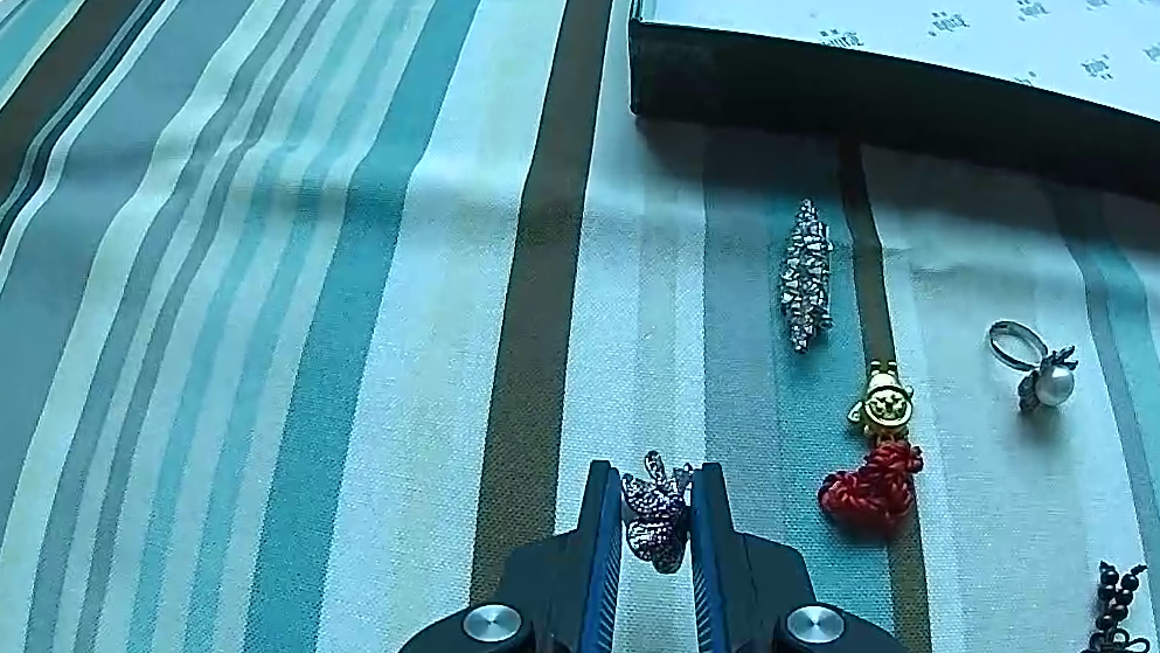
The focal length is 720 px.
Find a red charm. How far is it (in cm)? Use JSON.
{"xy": [874, 495], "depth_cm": 15.0}
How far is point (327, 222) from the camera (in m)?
0.188
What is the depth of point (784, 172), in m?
0.208
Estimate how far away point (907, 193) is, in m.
0.207
